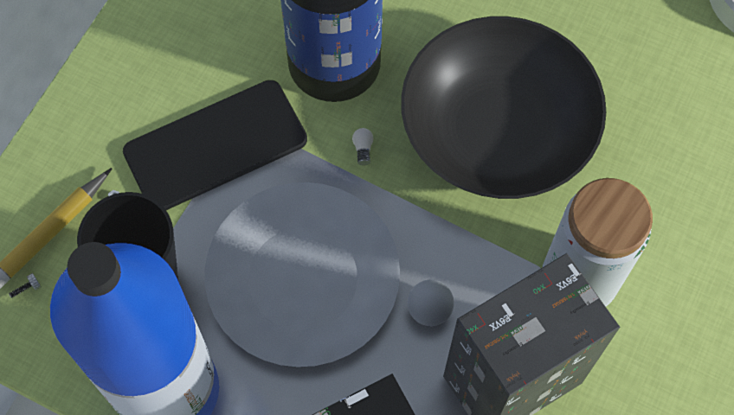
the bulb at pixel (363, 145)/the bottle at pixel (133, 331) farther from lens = the bulb
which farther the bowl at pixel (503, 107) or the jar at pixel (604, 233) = the bowl
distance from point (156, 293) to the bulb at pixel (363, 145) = 35.4cm
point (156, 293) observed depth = 79.2cm
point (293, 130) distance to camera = 111.3cm
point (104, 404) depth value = 102.4cm
